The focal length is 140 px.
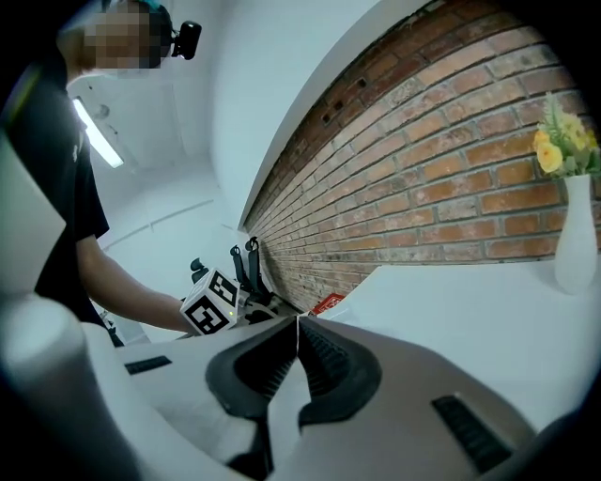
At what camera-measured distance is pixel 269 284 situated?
2429 mm

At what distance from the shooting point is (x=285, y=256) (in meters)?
1.31

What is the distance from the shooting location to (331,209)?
2.092ft

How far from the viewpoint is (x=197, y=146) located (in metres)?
1.87

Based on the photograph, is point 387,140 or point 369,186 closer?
point 387,140

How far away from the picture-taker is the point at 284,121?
1.510ft

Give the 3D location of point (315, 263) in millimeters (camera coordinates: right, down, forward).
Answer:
(98, 141, 930)

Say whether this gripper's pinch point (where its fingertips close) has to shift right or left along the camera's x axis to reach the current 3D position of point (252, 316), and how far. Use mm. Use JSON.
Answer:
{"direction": "left", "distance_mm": 86}

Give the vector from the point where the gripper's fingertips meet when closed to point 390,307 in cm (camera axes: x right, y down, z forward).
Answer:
(22.4, 10.6, 18.9)

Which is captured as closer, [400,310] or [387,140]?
[400,310]

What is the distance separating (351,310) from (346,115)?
63.2cm

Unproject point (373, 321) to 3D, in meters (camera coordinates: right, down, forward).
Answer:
(0.166, 0.182, 0.281)

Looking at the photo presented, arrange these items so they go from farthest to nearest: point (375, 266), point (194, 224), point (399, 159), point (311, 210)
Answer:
point (194, 224) → point (311, 210) → point (375, 266) → point (399, 159)

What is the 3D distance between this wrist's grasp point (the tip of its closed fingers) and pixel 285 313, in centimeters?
195.3

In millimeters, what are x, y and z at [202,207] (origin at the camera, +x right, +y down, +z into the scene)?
(-1704, -608, 2123)

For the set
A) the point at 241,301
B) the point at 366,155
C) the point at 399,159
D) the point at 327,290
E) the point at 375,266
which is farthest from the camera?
the point at 327,290

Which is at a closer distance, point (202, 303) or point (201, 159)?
point (202, 303)

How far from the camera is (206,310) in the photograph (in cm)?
15.9

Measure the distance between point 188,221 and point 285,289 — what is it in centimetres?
197.0

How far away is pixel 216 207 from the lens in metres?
2.23

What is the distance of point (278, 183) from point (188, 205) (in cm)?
208.2

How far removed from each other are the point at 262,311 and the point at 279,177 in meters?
0.86

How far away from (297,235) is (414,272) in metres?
0.75

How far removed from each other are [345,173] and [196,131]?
8.350ft

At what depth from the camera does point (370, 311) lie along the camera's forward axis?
1.037 ft

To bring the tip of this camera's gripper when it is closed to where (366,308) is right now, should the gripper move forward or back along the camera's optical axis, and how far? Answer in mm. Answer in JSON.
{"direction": "forward", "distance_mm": 226}

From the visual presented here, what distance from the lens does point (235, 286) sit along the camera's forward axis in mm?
233
